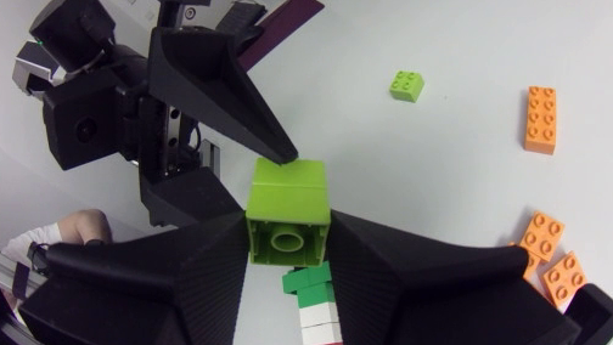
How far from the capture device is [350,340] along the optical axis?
0.074m

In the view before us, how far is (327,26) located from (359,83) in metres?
0.219

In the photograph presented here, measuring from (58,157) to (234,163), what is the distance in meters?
0.364

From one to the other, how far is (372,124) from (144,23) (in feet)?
9.044

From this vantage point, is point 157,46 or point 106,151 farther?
point 106,151

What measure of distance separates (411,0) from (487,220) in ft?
1.271

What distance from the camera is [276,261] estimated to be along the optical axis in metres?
0.120

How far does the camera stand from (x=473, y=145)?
0.773 ft

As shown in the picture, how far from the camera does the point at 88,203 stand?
1.020m

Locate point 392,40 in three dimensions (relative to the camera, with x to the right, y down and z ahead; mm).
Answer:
(133, -197, 372)

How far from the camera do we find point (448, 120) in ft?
0.868

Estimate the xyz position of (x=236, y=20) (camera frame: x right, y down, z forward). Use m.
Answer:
(-0.260, -0.569, 0.902)

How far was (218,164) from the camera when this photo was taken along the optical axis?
0.495 metres

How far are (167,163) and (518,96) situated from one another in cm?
32.4

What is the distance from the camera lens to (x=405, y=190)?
0.868ft

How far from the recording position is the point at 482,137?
0.763 feet

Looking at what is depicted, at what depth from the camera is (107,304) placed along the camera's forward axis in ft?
0.114

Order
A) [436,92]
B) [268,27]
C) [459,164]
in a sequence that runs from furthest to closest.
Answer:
[268,27] → [436,92] → [459,164]

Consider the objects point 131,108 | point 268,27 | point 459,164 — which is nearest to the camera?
point 131,108

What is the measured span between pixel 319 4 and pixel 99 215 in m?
0.886

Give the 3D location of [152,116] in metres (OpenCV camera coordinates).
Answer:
(-0.089, -0.031, 0.140)

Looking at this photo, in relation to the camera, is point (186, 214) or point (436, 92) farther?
point (436, 92)

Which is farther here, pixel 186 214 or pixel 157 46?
pixel 186 214
